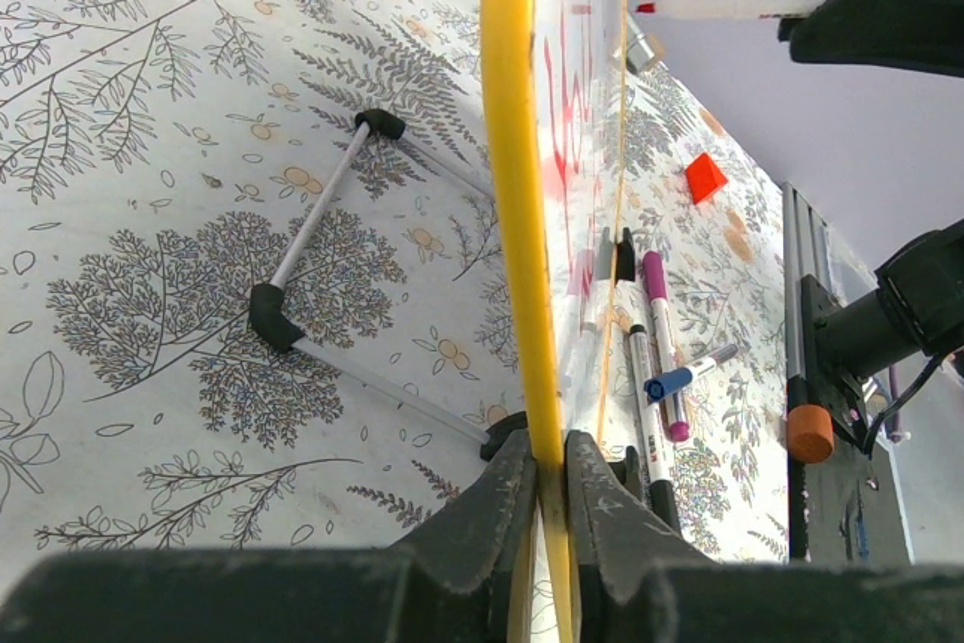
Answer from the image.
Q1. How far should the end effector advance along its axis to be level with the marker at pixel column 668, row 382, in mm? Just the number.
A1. 132

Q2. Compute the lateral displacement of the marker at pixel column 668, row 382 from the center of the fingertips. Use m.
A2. 0.060 to the right

